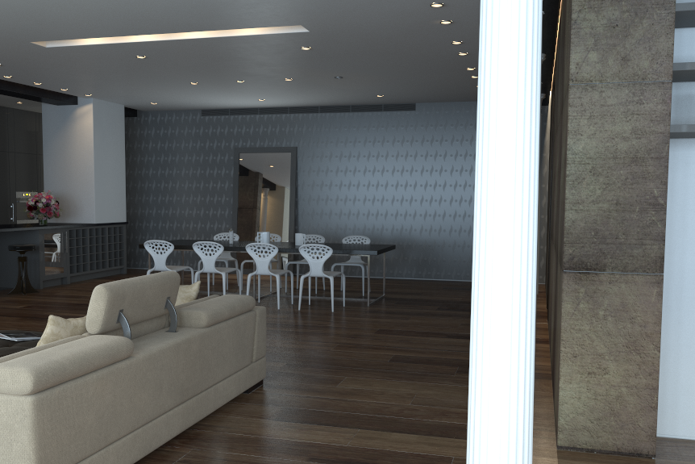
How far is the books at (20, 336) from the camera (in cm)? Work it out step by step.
Endpoints: (0, 336), (40, 337)
Physical size ≈ 32.7 cm
Size in pixels = sqrt((40 - 0)^2 + (337 - 336)^2) = 40 px
Focal length ≈ 720 px
Depth = focal length * physical size / size in pixels = 720 * 32.7 / 40 = 588.6 cm
